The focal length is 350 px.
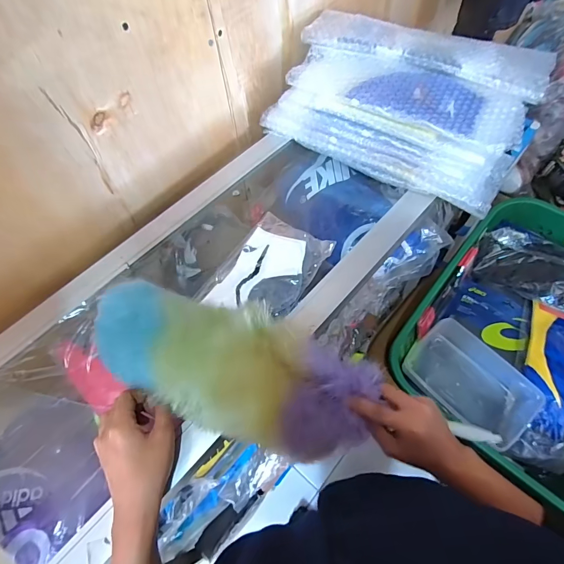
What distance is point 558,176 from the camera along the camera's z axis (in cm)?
117.6

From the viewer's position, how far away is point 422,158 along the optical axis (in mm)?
495

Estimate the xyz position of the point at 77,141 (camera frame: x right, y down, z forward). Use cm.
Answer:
(-26.2, -18.0, 44.3)

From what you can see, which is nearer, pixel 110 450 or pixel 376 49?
pixel 110 450

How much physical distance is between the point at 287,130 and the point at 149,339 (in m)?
0.424

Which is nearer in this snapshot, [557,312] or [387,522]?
[387,522]

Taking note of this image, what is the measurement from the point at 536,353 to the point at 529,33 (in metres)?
0.963

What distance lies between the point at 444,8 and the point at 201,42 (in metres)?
0.835

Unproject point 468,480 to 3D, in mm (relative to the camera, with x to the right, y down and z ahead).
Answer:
(193, 206, 358)

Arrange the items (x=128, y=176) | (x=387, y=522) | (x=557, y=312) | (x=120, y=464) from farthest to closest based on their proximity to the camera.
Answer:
(x=557, y=312) > (x=128, y=176) > (x=387, y=522) > (x=120, y=464)

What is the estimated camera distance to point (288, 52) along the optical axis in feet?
2.042

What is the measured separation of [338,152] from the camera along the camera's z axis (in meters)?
0.566

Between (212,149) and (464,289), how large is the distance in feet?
2.145

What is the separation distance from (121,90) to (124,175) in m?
0.116

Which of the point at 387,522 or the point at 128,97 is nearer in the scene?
the point at 387,522

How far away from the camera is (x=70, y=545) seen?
333 millimetres

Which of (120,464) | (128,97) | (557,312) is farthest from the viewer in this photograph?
(557,312)

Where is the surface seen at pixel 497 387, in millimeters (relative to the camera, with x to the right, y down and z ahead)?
(440, 215, 706)

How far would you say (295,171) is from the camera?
67.7cm

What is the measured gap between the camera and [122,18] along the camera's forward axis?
1.323 ft

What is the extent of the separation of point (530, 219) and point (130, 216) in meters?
0.887

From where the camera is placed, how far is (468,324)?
2.542 feet

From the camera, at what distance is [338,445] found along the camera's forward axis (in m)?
0.363
